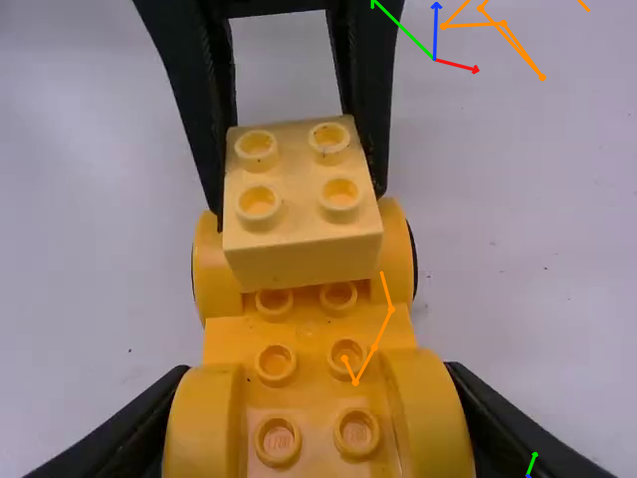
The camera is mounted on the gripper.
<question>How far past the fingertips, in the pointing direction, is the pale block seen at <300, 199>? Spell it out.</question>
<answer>one centimetre</answer>
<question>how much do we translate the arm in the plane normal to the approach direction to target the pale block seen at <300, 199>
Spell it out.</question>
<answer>one centimetre to the left, four centimetres up</answer>
